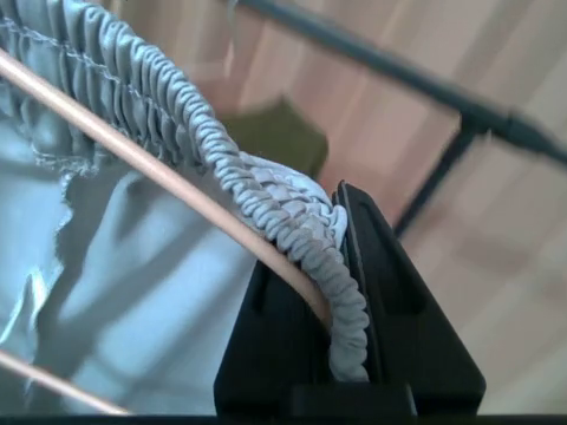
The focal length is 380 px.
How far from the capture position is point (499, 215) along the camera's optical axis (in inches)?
26.88

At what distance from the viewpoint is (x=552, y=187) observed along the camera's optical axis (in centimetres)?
62.8

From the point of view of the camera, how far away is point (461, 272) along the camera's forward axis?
78.1 centimetres

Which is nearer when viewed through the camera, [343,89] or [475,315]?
[343,89]

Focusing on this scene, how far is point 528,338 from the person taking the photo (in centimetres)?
83.3

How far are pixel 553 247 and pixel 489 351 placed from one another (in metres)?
0.330

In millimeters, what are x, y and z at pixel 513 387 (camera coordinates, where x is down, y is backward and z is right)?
(439, -935, 575)

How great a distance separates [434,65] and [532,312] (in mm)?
578

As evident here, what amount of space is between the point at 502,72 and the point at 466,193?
21.3 centimetres

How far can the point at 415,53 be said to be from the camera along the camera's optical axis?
55.2 centimetres

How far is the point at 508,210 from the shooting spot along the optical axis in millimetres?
673

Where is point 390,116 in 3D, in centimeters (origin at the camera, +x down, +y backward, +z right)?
(-15.7, -62.0, 17.5)

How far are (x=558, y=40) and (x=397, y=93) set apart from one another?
0.715ft

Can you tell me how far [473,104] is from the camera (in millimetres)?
343

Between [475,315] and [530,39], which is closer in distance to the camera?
[530,39]

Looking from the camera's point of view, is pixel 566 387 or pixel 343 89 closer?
pixel 343 89

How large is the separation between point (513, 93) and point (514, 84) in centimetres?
1.4

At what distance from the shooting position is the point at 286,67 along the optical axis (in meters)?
0.611

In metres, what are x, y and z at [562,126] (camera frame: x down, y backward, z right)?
(-0.130, -0.566, 0.425)

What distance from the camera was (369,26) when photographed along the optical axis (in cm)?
54.6

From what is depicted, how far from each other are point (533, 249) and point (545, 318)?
0.194m
